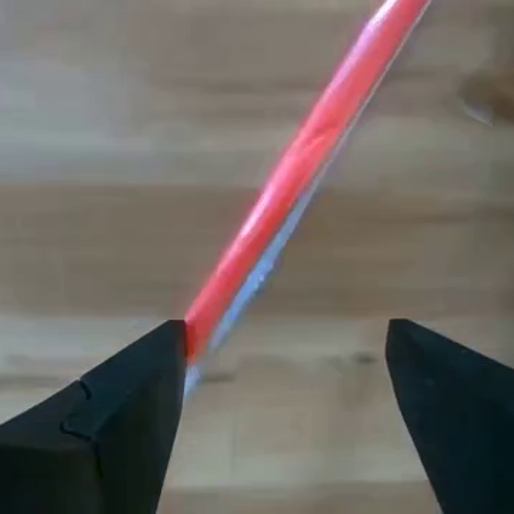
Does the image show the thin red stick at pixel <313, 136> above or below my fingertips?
In the image, the thin red stick at pixel <313, 136> is above the fingertips.

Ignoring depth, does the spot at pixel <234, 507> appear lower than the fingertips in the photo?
Yes.

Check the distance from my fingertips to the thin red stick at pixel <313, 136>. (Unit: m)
The gap is 0.047m.

